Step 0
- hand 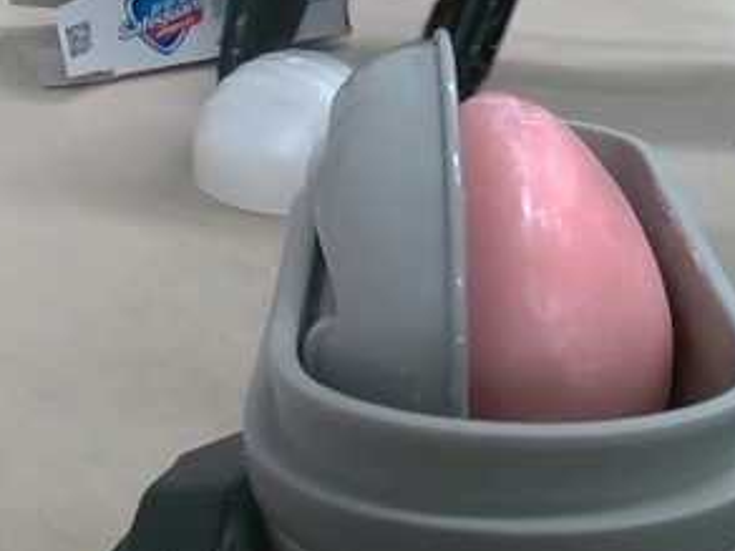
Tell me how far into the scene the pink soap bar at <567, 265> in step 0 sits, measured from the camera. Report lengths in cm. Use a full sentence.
From the lens, the pink soap bar at <567, 265> in step 0 is about 7.7 cm away.
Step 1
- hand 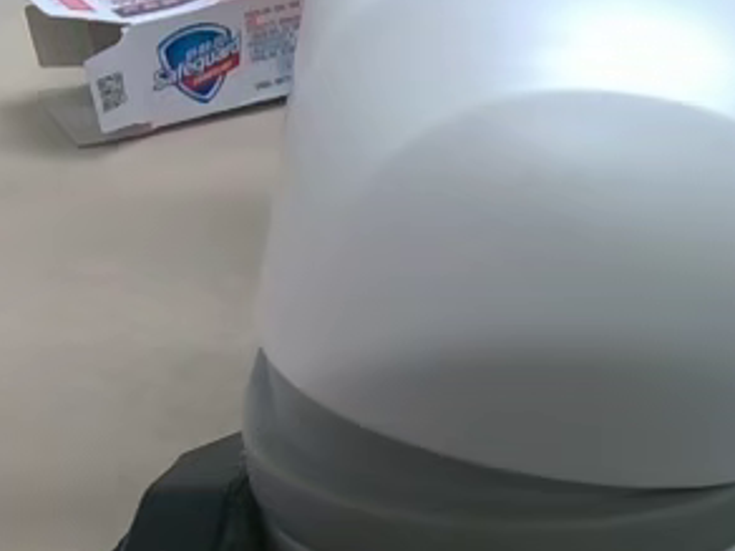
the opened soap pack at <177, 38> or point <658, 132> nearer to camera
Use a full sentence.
Depth-wise, of the opened soap pack at <177, 38> and point <658, 132>, the nearer is point <658, 132>.
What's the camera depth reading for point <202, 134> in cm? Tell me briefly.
Measured from the camera, point <202, 134> is 32.6 cm away.
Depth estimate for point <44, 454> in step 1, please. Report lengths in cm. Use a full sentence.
Looking through the camera, point <44, 454> in step 1 is about 18.9 cm away.
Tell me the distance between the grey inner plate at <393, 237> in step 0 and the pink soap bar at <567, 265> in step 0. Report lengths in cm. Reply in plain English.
Straight-line distance, the grey inner plate at <393, 237> in step 0 to the pink soap bar at <567, 265> in step 0: 1.4 cm.
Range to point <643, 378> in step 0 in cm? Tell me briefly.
Point <643, 378> in step 0 sits 7.6 cm from the camera.
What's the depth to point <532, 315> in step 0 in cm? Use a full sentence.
Measured from the camera, point <532, 315> in step 0 is 7.4 cm away.
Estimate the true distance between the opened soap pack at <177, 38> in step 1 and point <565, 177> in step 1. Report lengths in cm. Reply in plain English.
Straight-line distance, the opened soap pack at <177, 38> in step 1 to point <565, 177> in step 1: 27.6 cm.
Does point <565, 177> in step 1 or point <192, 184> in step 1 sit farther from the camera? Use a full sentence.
Out of point <565, 177> in step 1 and point <192, 184> in step 1, the one further from the camera is point <192, 184> in step 1.
